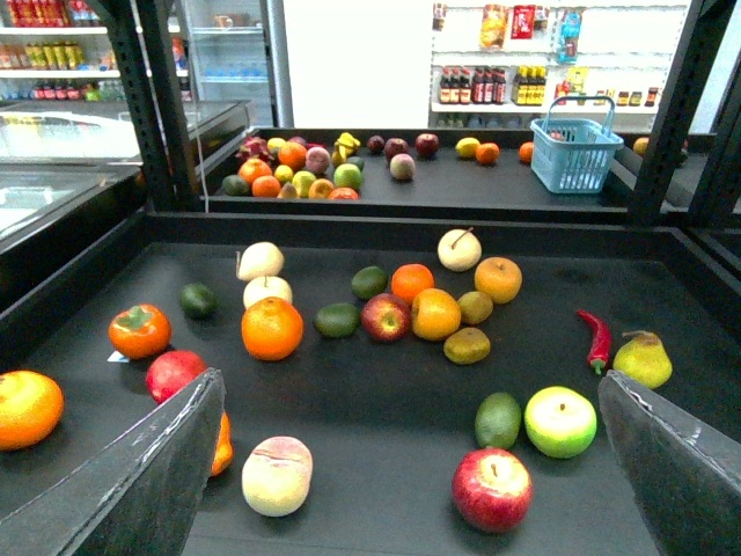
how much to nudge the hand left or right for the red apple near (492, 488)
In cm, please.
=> Right: 11.8 cm
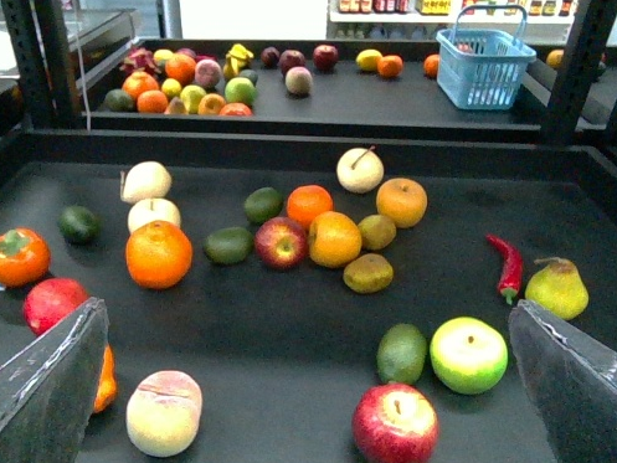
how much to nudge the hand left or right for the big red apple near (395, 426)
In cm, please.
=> Right: 11.8 cm
